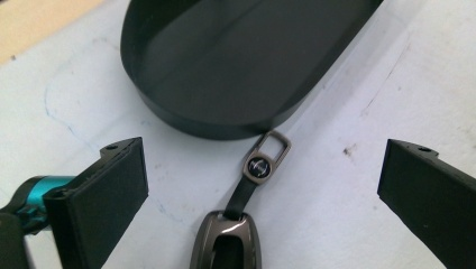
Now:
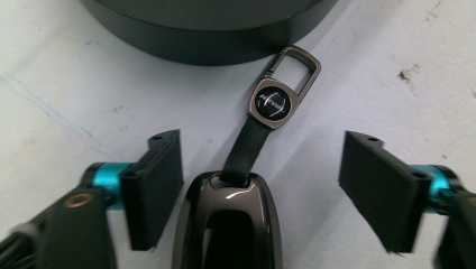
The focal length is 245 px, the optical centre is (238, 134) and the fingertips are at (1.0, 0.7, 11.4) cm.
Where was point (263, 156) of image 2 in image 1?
[252, 202]
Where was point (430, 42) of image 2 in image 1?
[364, 130]
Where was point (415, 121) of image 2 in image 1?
[355, 182]
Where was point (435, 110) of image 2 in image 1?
[368, 175]
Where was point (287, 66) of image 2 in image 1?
[269, 143]
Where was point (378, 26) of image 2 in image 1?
[330, 118]
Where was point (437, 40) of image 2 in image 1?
[368, 129]
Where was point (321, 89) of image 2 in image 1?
[292, 158]
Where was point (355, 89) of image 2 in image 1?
[314, 159]
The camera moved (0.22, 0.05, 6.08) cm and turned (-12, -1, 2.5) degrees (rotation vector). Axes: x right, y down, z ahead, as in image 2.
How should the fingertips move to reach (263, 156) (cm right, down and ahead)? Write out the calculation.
Same point in image 1: (252, 202)
Lens distortion: small
Without the rotation = (252, 202) rotated by (12, 1, -2.5) degrees = (258, 148)
Shift in y = 148 − 156 = -8 px, too small to triangulate
Depth ≈ 11.2 cm
Right of the camera = (x − centre x) × depth ÷ focal length = (263 − 238) × 11.2 ÷ 245 = 1.1 cm
Down from the camera = (y − centre y) × depth ÷ focal length = (156 − 134) × 11.2 ÷ 245 = 1.0 cm
From the fingertips = (right, down, depth) − fingertips = (1.1, 1.0, 11.2) − (1.0, 0.7, 11.4) = (0.1, 0.3, -0.2) cm
Between the fingers? yes
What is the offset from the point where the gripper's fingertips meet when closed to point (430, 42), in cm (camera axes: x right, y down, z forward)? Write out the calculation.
Same point in image 1: (364, 130)
Lens distortion: small
Without the rotation = (364, 130) rotated by (12, 1, -2.5) degrees = (372, 72)
Shift in x = 372 − 430 = -58 px
Pixels from centre = 372 − 238 = 134 px
Depth = (focal length × move right − pixels from centre × move ahead) ÷ shift = (245 × 0.22 − 134 × 6.08) ÷ (-58) = (53.9 − 814.72) ÷ (-58) = -760.82 ÷ (-58) = 13.1 cm
Right of the camera ≈ 10.4 cm
Down from the camera ≈ -5.0 cm
From the fingertips = (right, down, depth) − fingertips = (10.4, -5.0, 13.1) − (1.0, 0.7, 11.4) = (9.4, -5.7, 1.7) cm
Between the fingers? no
